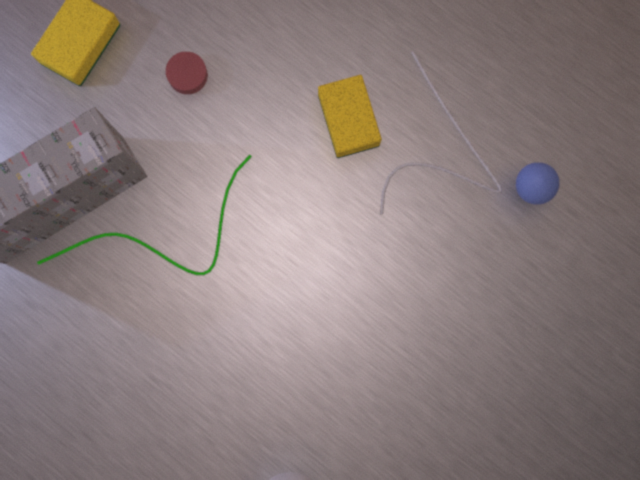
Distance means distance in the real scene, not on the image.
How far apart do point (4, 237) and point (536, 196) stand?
26.64 inches

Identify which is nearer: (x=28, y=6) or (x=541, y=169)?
(x=541, y=169)

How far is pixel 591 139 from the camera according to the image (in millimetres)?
1056

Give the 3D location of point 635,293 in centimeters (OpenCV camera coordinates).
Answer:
(42.6, 7.2, 102.9)

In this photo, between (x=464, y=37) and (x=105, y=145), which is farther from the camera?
(x=464, y=37)

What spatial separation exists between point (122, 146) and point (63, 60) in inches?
7.09

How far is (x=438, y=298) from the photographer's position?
1.03 meters

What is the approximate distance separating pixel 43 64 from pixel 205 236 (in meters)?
0.33

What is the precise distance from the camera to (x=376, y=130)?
1.02 m

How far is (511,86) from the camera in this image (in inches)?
41.96

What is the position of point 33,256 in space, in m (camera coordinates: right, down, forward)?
(-0.387, 0.022, 1.029)

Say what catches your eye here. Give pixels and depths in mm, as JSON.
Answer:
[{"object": "sponge", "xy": [76, 39], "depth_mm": 1032}]

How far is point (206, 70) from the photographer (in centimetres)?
105.1

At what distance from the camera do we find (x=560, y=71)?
1069 mm

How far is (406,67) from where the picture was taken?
1068 mm

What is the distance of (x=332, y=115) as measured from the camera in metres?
1.02

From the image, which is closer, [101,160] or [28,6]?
[101,160]

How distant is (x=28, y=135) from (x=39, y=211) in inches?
7.05
